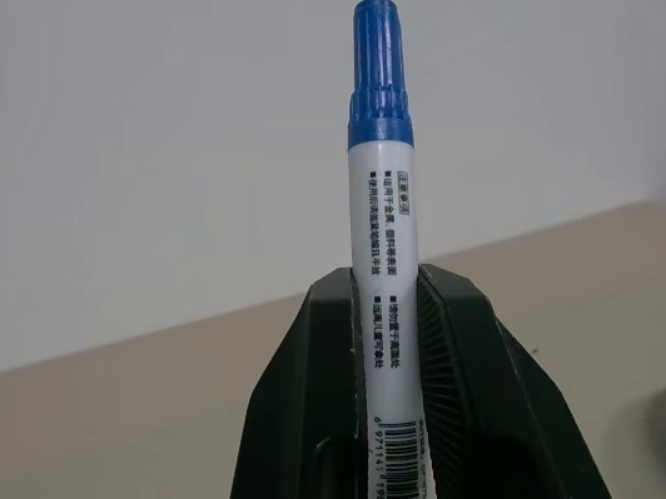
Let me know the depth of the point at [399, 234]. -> 9.1 centimetres.
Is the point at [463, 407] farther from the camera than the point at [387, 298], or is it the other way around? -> The point at [387, 298].
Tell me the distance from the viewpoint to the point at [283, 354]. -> 7.0 centimetres.
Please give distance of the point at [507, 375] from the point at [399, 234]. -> 3.5 centimetres.
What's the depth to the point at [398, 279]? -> 9.0 centimetres.
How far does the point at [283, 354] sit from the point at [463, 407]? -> 2.6 centimetres.
